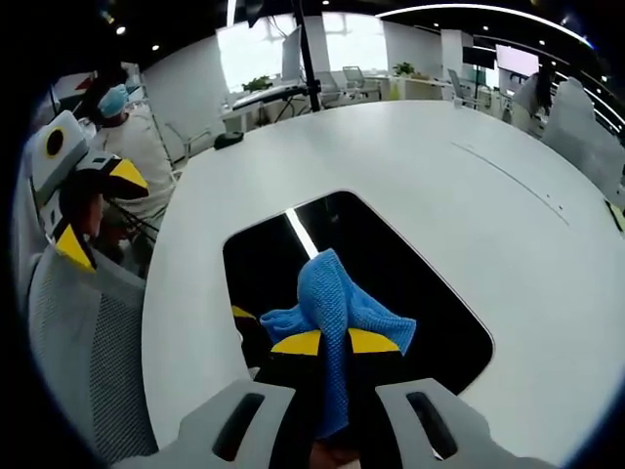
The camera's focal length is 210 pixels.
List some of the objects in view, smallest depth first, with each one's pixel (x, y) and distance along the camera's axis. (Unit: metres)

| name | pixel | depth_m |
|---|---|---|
| black glossy tablet | [264, 262] | 0.189 |
| black computer mouse | [224, 140] | 0.500 |
| mesh office chair | [187, 142] | 1.705 |
| green potted plant | [261, 83] | 2.000 |
| mesh office chair | [330, 95] | 2.373 |
| white desk | [408, 88] | 2.643 |
| mesh office chair | [355, 79] | 2.938 |

